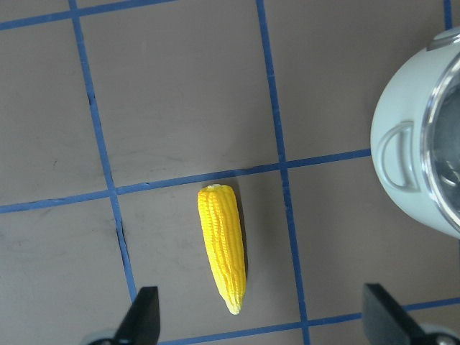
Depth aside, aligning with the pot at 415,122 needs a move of 16.8 cm right and 9.0 cm up.
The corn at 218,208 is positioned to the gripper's left.
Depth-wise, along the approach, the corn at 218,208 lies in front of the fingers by 25.9 cm.
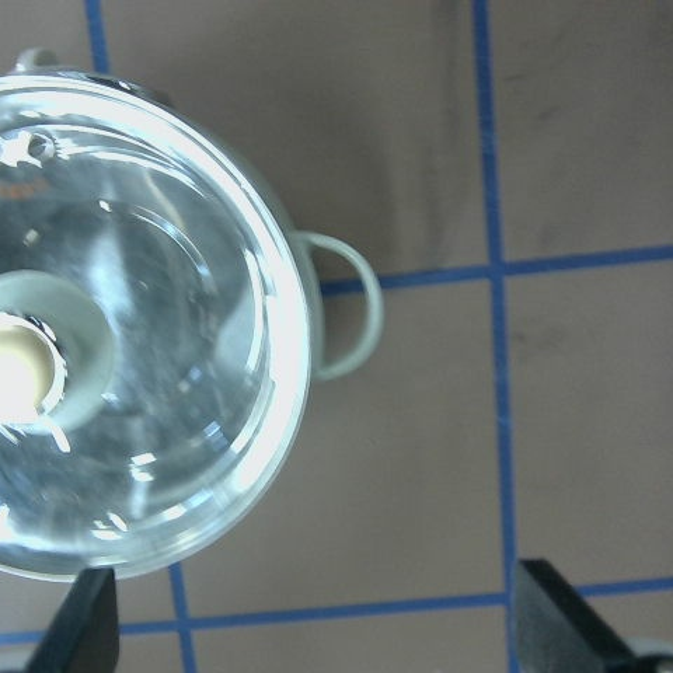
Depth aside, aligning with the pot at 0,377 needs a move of 12.4 cm left and 3.0 cm up.
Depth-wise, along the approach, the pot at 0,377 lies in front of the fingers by 12.1 cm.
